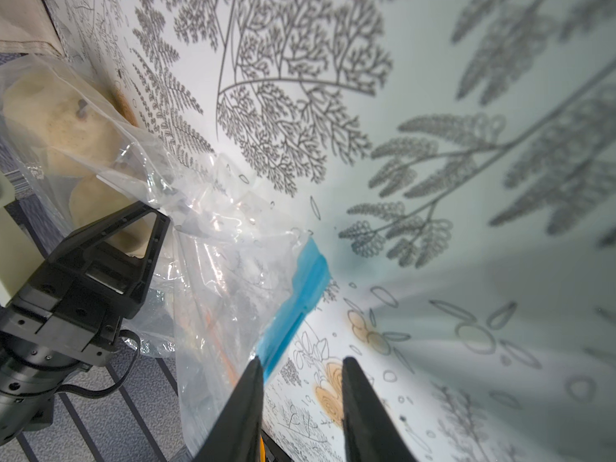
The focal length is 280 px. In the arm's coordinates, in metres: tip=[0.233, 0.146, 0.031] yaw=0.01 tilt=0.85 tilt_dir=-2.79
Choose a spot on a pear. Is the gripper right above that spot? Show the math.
Pear: at (62, 129)
Where the gripper would land: (346, 325)
Offset right in the picture ≈ -0.218 m
Offset up in the picture ≈ 0.013 m
Picture right, in the arm's axes = (cos(yaw), sin(yaw)) = (cos(0.01), sin(0.01)) = (1.000, 0.010)
Picture up, in the arm's axes = (-sin(yaw), cos(yaw)) = (-0.010, 1.000)
Move = offset right × picture right + offset up × picture up = -0.218 × (1.000, 0.010) + 0.013 × (-0.010, 1.000) = (-0.218, 0.011) m
New position = tip + move = (0.233, 0.146) + (-0.218, 0.011) = (0.015, 0.157) m
Length of the move = √((-0.218)² + 0.011²) = 0.218 m
Lined up (within 0.02 m)? 0.218 ≥ 0.02, so no
